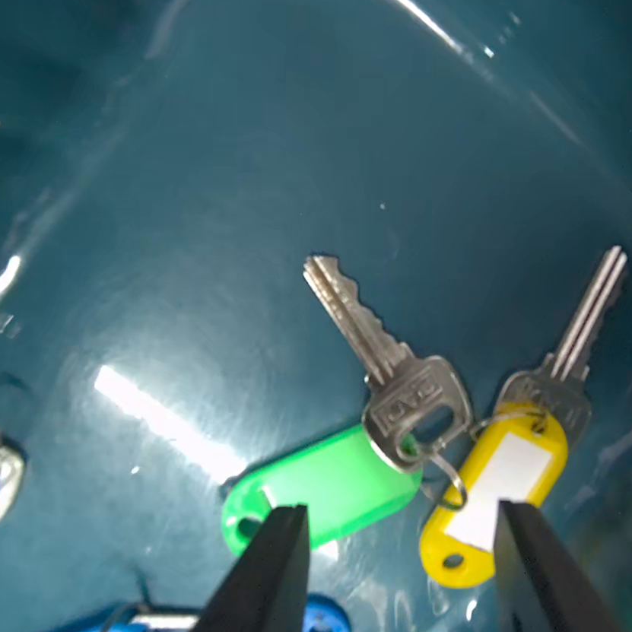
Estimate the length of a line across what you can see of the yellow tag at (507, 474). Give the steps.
Real span ≈ 4.9 cm
Edge pixels: (438, 581), (547, 414)
Apparent span = √((547 − 438)² + (581 − 414)²) = 199 px
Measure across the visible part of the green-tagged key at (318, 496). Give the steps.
Real span ≈ 2.3 cm
Edge pixels: (298, 451), (337, 538)
Apparent span = √((337 − 298)² + (538 − 451)²) = 95 px
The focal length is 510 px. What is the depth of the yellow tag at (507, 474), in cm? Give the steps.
Depth = focal length × real span ÷ apparent span = 510 × 4.9 ÷ 199 = 12.6 cm
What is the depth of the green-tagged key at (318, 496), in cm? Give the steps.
Depth = focal length × real span ÷ apparent span = 510 × 2.3 ÷ 95 = 12.3 cm
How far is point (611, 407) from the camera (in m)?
0.13
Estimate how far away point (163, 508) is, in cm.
12.2
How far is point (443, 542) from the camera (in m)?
0.13
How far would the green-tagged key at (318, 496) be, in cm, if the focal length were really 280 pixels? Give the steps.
Depth = focal length × real span ÷ apparent span = 280 × 2.3 ÷ 95 = 6.8 cm
